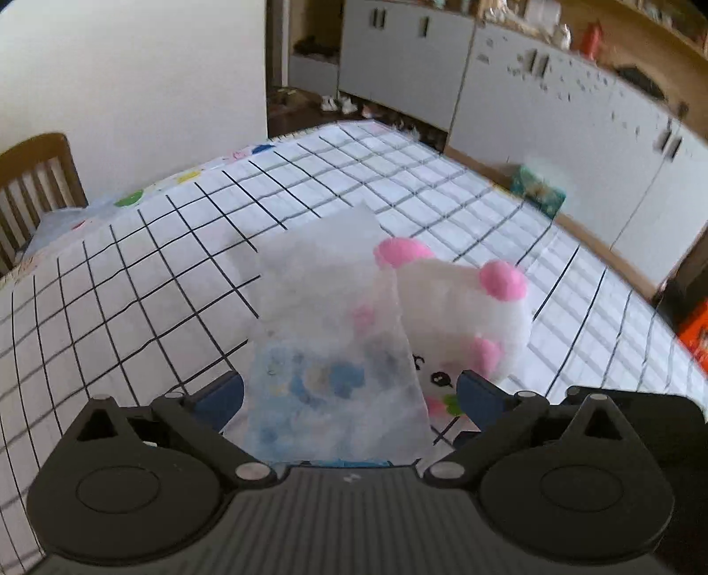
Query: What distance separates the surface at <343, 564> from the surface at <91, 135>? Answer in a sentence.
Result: I get 111 centimeters.
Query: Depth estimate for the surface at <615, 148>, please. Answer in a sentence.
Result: It's roughly 118 centimeters from the lens.
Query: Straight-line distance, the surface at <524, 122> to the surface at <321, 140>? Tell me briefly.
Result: Estimated: 164 centimeters.
